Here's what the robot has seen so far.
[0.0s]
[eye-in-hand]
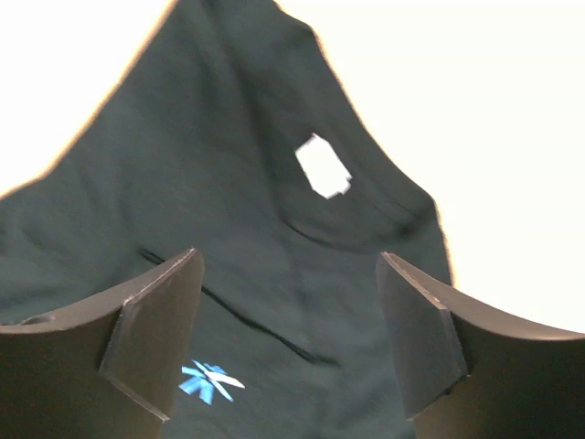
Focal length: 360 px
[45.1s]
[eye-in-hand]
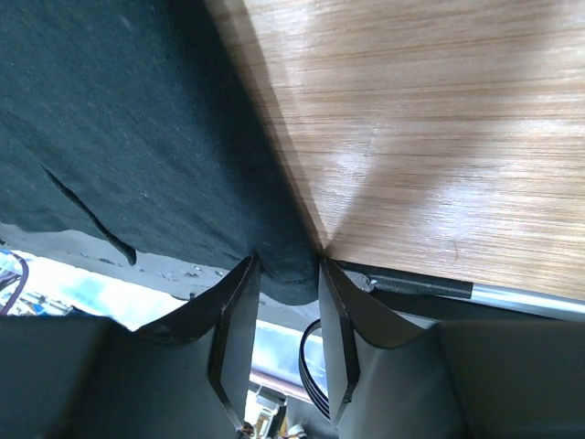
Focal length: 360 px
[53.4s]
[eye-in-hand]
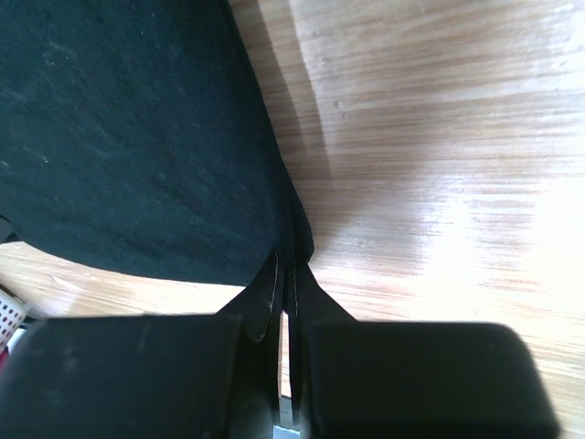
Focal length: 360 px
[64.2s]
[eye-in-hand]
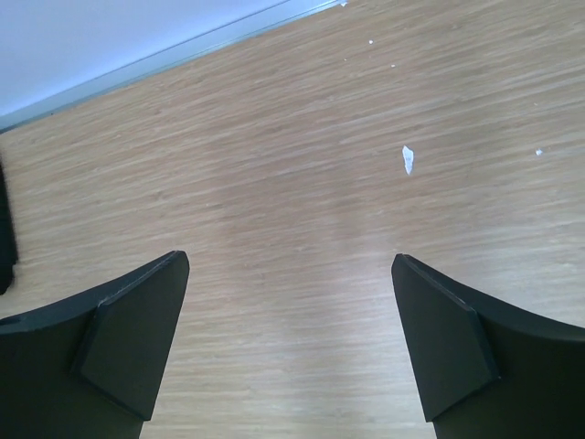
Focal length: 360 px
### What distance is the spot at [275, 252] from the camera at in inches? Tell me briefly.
The camera is 16.3 inches from the spot at [275, 252].

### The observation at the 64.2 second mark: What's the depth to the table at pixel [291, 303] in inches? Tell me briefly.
Depth: 16.0 inches.

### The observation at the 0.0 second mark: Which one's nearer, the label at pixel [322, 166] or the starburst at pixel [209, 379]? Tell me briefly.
The label is closer to the camera.

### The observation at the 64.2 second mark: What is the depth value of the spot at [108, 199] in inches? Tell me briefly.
19.4 inches or so.

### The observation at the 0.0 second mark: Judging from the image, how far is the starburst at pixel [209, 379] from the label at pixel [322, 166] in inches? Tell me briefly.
Estimated: 7.8 inches.

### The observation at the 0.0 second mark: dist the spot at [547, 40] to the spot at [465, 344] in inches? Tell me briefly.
Close to 8.5 inches.

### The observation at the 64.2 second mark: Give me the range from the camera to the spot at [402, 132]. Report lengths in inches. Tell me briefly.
Close to 14.6 inches.

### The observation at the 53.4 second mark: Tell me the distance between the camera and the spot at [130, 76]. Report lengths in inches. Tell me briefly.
Roughly 4.2 inches.

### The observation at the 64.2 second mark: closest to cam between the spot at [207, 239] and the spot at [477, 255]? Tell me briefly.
The spot at [477, 255] is the nearer one.

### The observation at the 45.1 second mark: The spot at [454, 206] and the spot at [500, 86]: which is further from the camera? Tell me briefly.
My answer is the spot at [454, 206].

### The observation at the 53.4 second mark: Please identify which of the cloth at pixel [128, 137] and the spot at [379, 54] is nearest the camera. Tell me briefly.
The spot at [379, 54] is closer.

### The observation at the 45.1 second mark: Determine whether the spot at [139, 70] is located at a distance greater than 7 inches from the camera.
no

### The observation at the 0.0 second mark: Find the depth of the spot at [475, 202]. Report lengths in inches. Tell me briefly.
That's 9.3 inches.

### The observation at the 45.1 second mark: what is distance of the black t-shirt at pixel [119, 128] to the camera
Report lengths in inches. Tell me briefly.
4.4 inches from the camera.

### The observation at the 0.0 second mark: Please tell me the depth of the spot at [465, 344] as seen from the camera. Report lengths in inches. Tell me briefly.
Looks like 2.9 inches.

